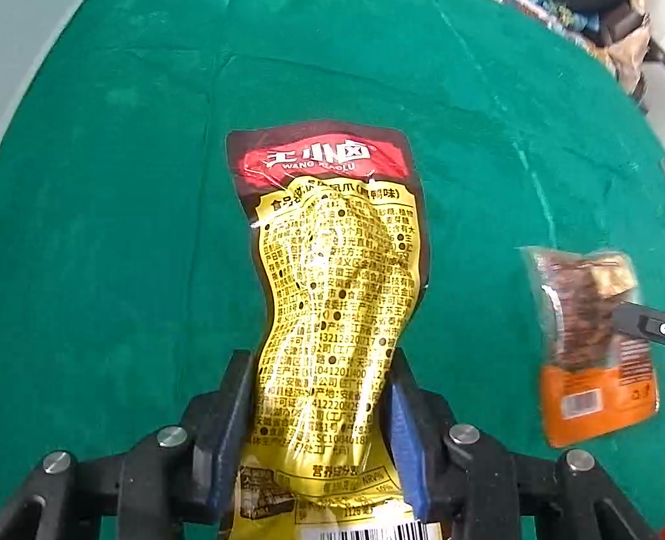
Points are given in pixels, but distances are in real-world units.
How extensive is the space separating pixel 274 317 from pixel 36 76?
0.784 ft

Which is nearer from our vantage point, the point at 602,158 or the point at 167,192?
the point at 167,192

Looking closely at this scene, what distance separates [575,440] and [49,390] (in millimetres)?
272

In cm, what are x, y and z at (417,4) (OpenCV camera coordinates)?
(10.2, -30.7, 37.7)

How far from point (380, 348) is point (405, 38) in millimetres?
330

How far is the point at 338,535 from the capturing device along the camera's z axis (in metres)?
0.078

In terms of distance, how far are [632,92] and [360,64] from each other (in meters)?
1.263

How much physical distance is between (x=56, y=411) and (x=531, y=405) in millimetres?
235

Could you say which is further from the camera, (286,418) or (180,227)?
(180,227)

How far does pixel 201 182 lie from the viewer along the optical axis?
0.620 ft

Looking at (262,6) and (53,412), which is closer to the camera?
(53,412)

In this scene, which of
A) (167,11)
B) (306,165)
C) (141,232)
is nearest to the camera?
(306,165)

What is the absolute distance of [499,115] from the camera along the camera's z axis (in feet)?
1.022

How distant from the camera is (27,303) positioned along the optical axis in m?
0.135

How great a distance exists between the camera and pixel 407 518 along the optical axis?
80 mm

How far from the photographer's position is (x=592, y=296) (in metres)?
0.191

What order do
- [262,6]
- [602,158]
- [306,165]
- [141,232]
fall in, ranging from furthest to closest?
[602,158] → [262,6] → [141,232] → [306,165]

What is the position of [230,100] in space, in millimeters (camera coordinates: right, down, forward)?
(-62, -103, 219)

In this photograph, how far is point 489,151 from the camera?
280 mm

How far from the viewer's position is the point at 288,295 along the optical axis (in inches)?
4.15

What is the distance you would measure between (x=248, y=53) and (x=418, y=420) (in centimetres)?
25.8

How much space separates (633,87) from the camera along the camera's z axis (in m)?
0.920

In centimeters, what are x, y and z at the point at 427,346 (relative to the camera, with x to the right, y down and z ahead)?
(4.7, 3.8, 19.0)
